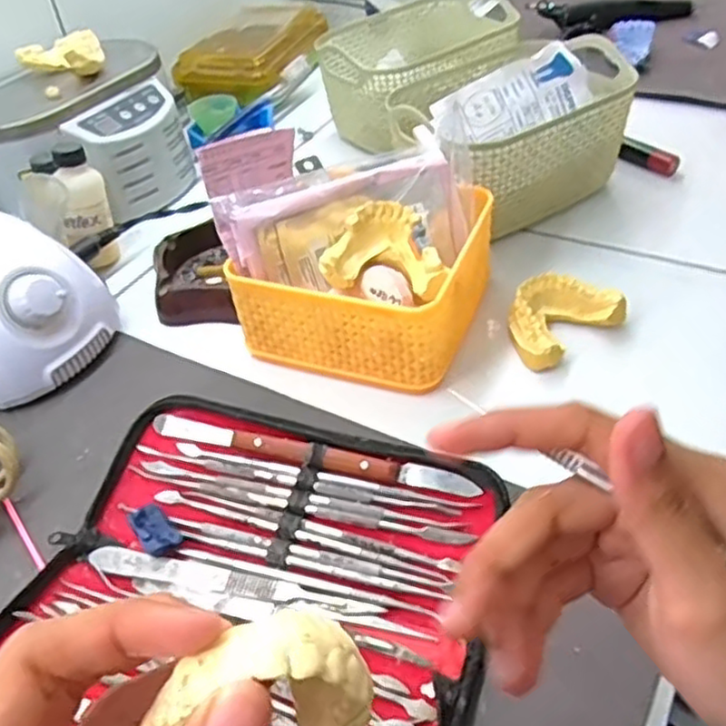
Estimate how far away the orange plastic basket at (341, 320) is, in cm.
44.1
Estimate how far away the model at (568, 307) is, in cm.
43.6
